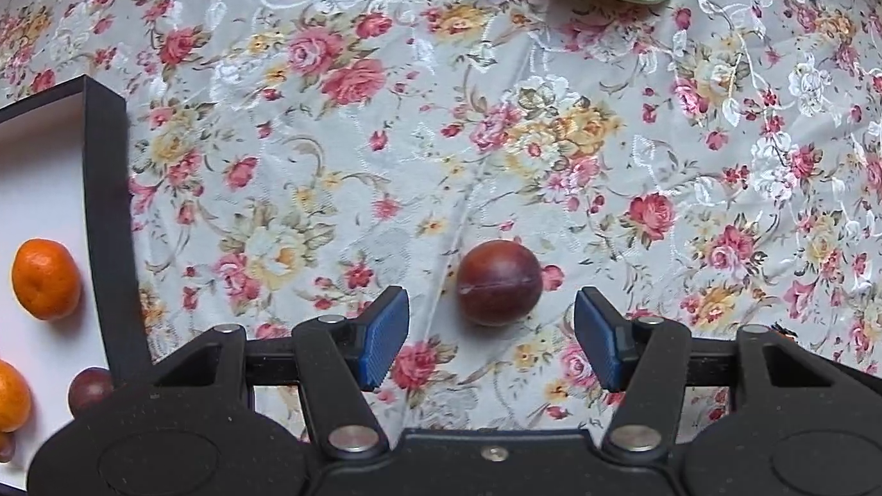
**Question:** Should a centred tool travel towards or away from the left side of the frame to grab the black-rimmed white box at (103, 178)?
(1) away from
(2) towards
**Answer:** (2)

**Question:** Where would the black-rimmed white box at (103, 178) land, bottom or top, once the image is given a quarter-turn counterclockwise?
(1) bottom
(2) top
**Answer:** (1)

